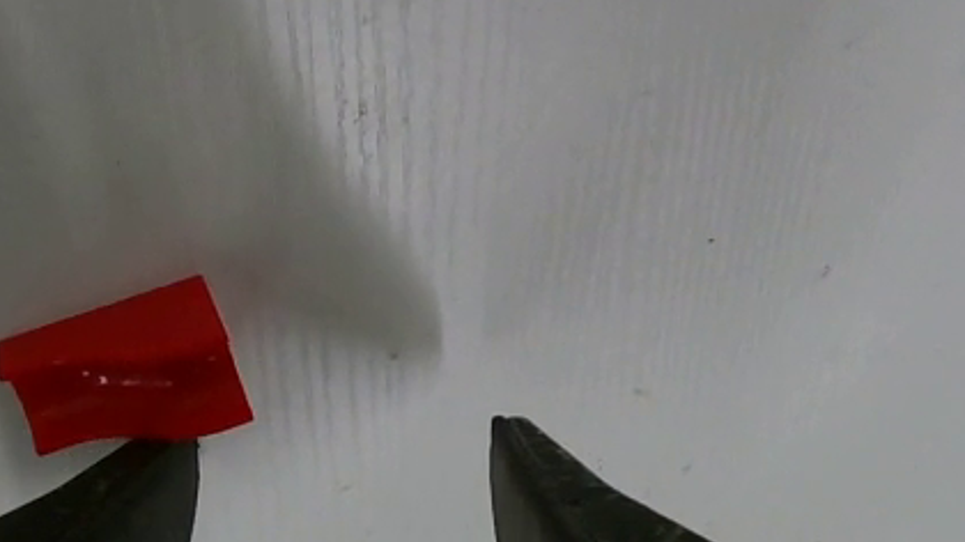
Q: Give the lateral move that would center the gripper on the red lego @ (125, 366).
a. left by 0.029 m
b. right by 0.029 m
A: a.
